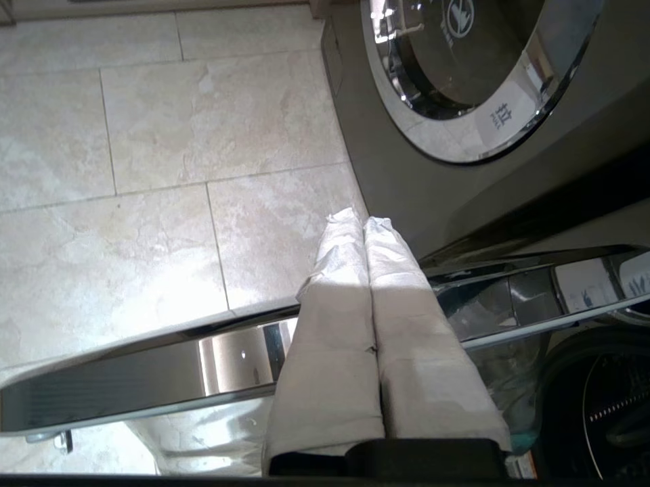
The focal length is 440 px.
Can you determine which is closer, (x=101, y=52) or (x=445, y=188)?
(x=445, y=188)

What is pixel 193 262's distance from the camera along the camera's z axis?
0.998m

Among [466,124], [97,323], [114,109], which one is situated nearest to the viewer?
[466,124]

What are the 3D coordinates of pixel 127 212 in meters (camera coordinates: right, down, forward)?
(-0.452, -0.070, 0.998)

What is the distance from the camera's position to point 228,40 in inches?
45.48

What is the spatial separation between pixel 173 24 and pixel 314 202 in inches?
23.58

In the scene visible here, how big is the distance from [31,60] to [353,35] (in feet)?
2.543

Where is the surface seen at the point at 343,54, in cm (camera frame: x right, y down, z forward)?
(4.2, -43.4, 100.9)

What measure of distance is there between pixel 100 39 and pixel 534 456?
1288 mm

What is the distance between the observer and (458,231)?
0.696 metres

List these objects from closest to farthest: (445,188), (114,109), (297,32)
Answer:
(445,188) < (114,109) < (297,32)

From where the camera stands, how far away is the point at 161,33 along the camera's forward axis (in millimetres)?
1125

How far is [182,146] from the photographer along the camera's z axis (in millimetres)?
1061

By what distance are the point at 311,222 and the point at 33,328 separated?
0.645 metres

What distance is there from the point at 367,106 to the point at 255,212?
0.358 meters

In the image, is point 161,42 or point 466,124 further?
point 161,42

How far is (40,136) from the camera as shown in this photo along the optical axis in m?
1.004

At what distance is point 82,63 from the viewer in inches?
41.96

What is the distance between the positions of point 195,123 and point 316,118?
306 millimetres

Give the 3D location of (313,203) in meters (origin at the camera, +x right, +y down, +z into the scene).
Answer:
(-0.030, -0.098, 1.085)

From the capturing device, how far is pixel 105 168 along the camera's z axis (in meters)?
1.014

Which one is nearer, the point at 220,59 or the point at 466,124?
the point at 466,124

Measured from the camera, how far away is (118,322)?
36.94 inches
